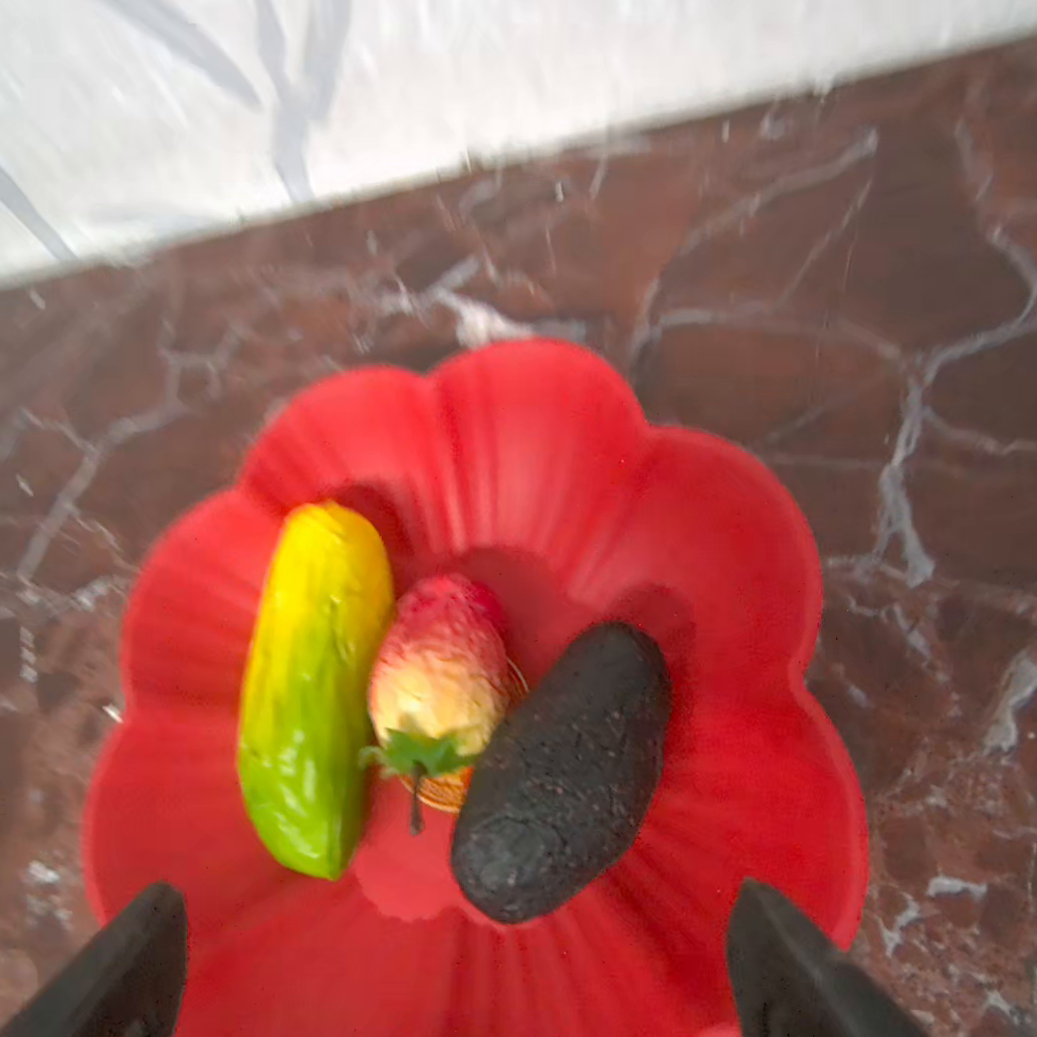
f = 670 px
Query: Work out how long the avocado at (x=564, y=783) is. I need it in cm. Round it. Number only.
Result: 9
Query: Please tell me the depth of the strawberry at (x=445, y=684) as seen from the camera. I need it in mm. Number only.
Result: 216
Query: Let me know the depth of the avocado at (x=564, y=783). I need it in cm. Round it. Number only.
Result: 19
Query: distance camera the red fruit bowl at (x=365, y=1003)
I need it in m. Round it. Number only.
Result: 0.22
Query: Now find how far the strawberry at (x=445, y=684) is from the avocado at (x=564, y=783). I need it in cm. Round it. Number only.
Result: 5
